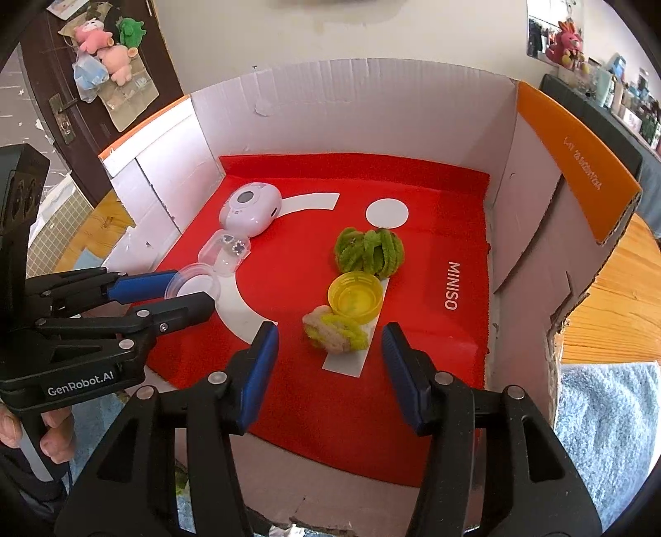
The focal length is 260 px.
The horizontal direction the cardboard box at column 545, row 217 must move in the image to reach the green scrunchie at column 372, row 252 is left.
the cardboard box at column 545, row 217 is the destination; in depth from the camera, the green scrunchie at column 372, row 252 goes closer
